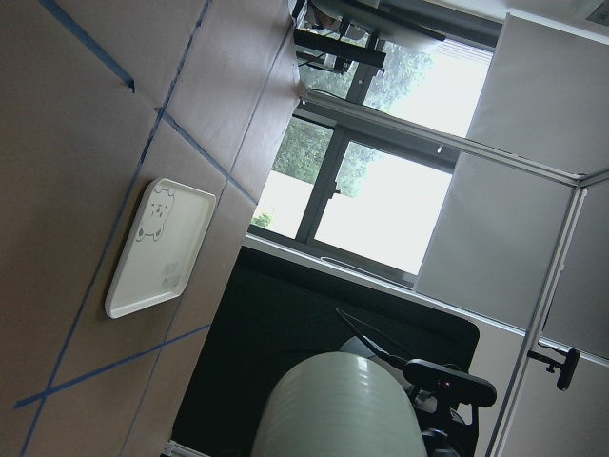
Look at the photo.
[request] How far off is the spot at pixel <232, 185> from the spot at pixel <17, 286>? I need it in inches.
[reply] 25.4 in
[request] Say the depth of the spot at pixel <215, 24>. I need it in inches.
[reply] 26.4 in
[request] Give the 3D distance separating the spot at pixel <488, 158> and the spot at pixel <110, 352>. I need it in inches.
[reply] 45.5 in
[request] Of the two, the spot at pixel <17, 286> and the spot at pixel <488, 158>, which is closest to the camera?
[reply] the spot at pixel <17, 286>
